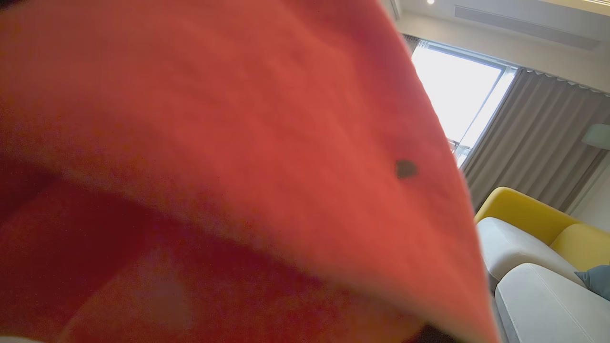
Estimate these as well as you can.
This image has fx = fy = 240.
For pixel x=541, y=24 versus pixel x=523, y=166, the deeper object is pixel x=523, y=166.
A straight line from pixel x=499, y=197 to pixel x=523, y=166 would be 0.94 meters long.
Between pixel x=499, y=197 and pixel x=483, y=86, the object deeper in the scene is pixel x=483, y=86.
